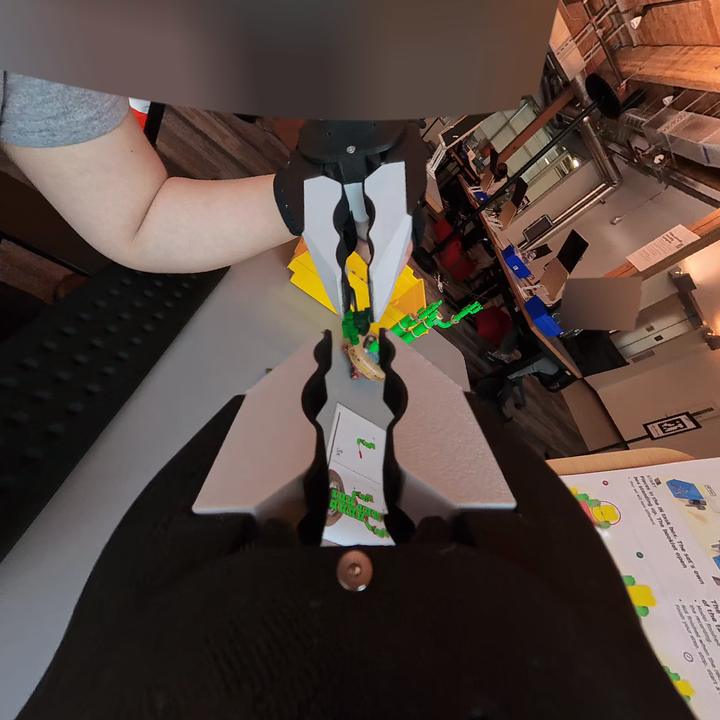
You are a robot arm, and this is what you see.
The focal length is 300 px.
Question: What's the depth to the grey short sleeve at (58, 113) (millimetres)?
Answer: About 229 mm.

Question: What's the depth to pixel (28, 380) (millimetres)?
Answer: About 248 mm.

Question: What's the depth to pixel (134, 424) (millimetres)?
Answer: About 298 mm.

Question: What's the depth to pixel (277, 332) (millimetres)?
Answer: About 486 mm.

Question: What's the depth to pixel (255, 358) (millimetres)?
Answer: About 433 mm.

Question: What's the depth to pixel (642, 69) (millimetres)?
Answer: About 4278 mm.

